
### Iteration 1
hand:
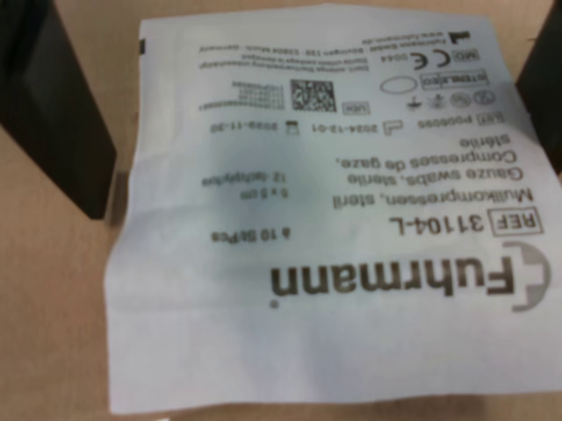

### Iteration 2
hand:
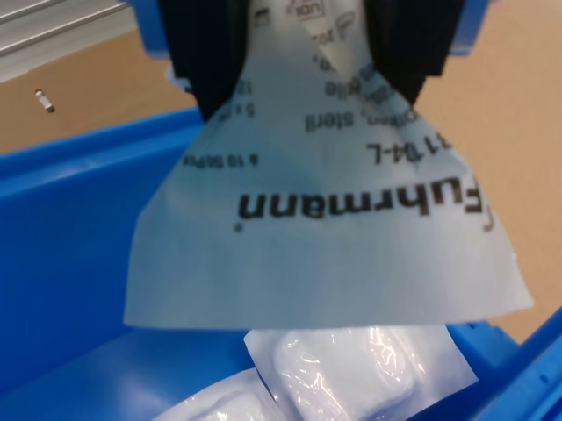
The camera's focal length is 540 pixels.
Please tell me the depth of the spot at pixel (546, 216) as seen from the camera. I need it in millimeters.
Around 350 mm.

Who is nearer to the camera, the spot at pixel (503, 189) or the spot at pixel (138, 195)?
The spot at pixel (138, 195).

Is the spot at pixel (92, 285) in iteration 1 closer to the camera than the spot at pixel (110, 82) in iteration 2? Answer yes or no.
Yes.

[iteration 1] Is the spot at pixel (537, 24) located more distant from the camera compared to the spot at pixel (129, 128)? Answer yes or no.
Yes.

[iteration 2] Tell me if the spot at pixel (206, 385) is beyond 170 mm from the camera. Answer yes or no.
Yes.

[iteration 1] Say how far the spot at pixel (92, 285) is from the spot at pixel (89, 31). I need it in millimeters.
Around 72 mm.

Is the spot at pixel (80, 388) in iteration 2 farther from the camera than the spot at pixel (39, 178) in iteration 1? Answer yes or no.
Yes.

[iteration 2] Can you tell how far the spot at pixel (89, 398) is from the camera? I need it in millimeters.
Around 270 mm.

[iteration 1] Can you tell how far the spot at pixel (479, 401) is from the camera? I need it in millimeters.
Around 104 mm.

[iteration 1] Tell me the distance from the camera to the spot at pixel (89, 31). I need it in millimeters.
Around 145 mm.

